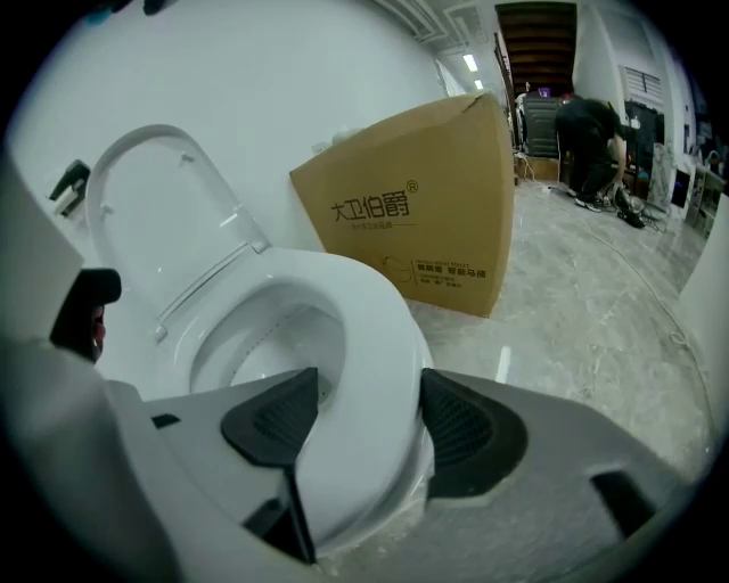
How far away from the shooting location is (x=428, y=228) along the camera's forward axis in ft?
1.527

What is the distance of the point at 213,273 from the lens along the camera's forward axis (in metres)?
0.336

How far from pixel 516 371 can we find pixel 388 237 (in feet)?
1.958

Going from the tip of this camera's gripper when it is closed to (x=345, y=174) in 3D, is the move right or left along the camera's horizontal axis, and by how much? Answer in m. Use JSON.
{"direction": "left", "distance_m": 0.061}

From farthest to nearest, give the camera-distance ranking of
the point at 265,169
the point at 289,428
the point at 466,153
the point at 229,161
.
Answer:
the point at 265,169, the point at 229,161, the point at 466,153, the point at 289,428

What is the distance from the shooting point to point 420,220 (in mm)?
462

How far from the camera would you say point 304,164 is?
576 millimetres

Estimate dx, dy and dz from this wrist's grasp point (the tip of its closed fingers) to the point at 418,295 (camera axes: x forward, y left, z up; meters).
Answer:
(0.584, -0.223, 0.007)

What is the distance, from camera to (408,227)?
0.503m

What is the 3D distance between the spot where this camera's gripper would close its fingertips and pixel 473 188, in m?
0.430

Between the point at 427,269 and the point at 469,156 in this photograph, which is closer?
the point at 469,156

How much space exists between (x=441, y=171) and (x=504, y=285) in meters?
0.559

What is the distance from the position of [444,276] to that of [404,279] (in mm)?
173

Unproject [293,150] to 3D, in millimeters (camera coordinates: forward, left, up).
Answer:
(656, 348, 636)

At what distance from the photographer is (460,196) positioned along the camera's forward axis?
0.354m

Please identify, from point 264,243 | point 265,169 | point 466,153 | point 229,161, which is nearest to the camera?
point 466,153

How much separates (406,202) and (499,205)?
24.1 cm

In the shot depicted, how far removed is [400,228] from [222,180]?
52.6 centimetres

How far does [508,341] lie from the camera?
457mm

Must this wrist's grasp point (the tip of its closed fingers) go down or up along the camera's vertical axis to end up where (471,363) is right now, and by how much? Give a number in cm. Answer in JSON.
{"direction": "down", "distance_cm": 19.6}

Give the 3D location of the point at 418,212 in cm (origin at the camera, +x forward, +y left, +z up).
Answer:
(44.8, -14.6, 20.2)

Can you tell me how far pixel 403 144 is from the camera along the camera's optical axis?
340mm

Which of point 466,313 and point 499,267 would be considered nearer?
point 499,267

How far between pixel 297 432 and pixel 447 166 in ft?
1.581

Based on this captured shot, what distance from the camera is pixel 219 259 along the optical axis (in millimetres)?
363

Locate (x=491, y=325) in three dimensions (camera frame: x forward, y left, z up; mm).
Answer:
(521, -443, -144)

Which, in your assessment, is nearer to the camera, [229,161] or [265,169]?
[229,161]
